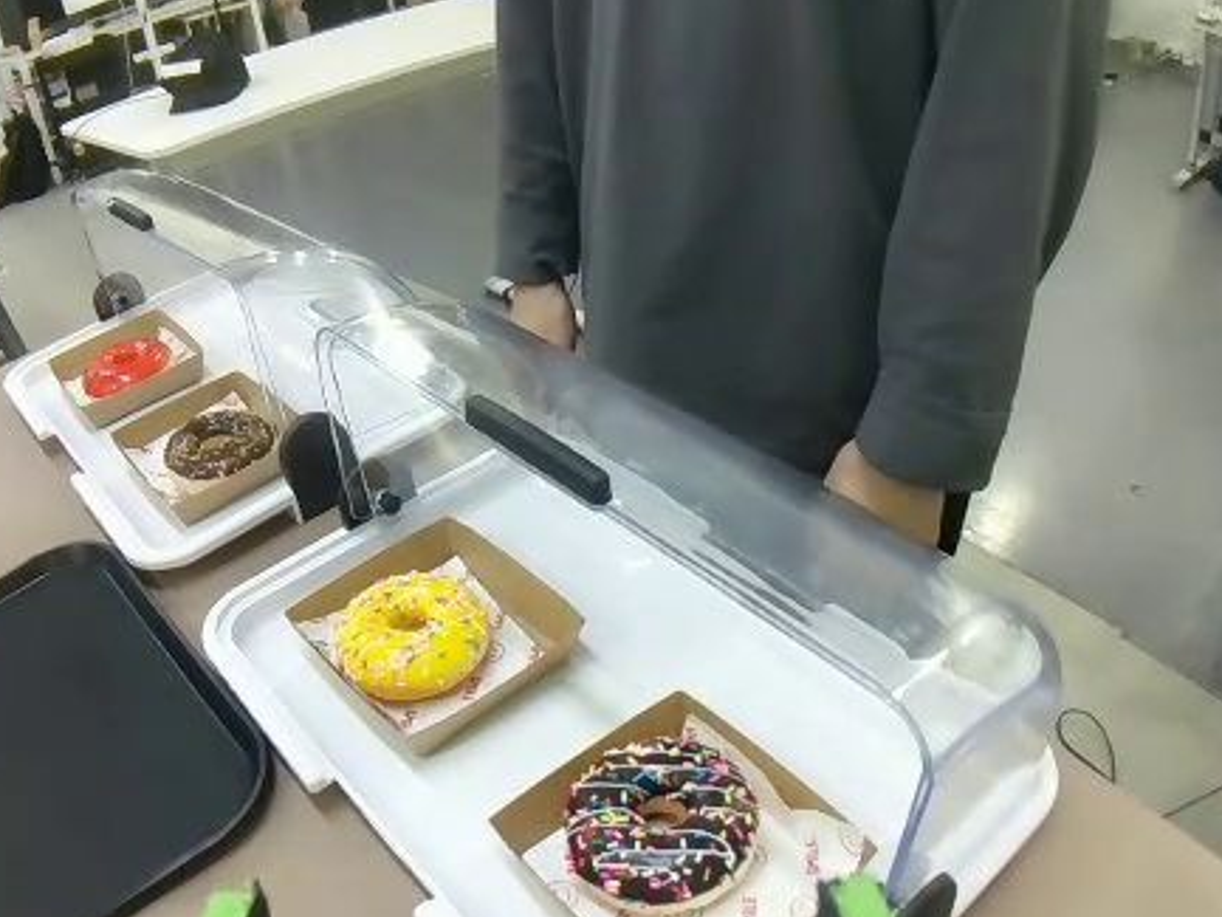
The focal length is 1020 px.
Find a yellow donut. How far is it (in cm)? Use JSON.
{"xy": [419, 627], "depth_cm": 60.2}
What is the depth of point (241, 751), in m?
0.587
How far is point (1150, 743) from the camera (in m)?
1.357
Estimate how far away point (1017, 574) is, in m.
1.693
